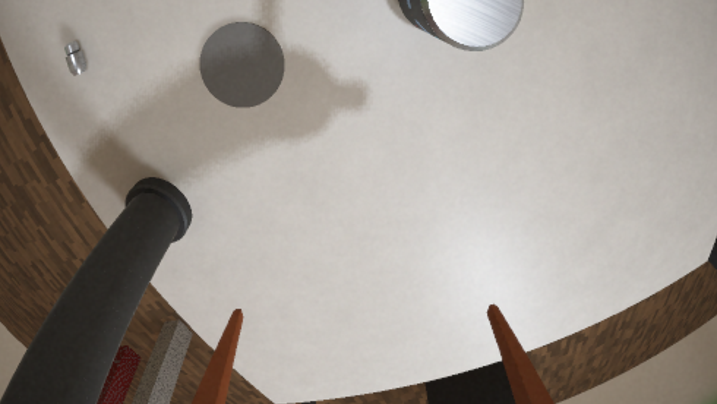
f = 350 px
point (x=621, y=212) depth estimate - 43 centimetres.
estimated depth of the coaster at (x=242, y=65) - 31 centimetres.
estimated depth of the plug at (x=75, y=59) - 27 centimetres.
